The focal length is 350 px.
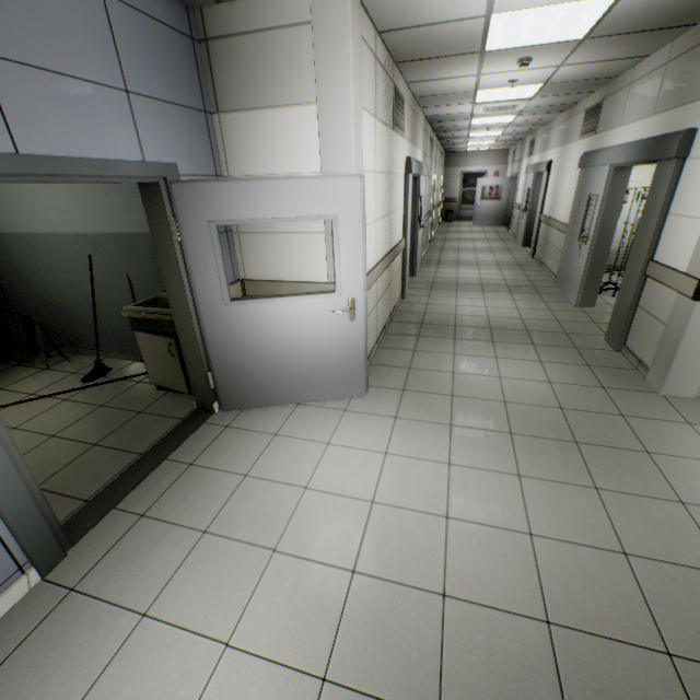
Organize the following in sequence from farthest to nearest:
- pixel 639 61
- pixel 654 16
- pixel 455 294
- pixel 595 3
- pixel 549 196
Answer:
pixel 549 196 > pixel 455 294 > pixel 639 61 > pixel 654 16 > pixel 595 3

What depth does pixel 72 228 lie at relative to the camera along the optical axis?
3.98 m

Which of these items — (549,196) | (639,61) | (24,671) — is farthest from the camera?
(549,196)

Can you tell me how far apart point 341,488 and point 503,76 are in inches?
228

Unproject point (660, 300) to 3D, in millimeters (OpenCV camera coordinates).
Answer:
(3234, -519, 3650)

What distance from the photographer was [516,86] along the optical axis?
18.1ft

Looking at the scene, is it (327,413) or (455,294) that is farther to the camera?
(455,294)

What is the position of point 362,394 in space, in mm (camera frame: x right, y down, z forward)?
(129, 455, 3598)

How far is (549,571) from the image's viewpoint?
196 centimetres

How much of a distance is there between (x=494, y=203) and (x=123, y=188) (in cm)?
1592

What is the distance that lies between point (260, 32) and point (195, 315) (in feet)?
7.54

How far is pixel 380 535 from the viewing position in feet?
7.22

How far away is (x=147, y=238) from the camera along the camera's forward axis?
3764mm

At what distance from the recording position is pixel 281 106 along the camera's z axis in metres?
2.91

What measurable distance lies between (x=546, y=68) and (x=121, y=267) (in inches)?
233

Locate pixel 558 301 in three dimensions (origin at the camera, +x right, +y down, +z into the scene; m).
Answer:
(3.70, -0.86, 6.21)

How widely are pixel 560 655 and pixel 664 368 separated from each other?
3046mm

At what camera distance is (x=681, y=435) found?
2934mm

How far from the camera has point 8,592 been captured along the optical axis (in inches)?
73.5

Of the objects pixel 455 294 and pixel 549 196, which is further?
pixel 549 196

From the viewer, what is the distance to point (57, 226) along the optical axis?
4031 mm

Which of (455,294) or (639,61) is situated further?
(455,294)

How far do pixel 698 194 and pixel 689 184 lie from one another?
0.21 m
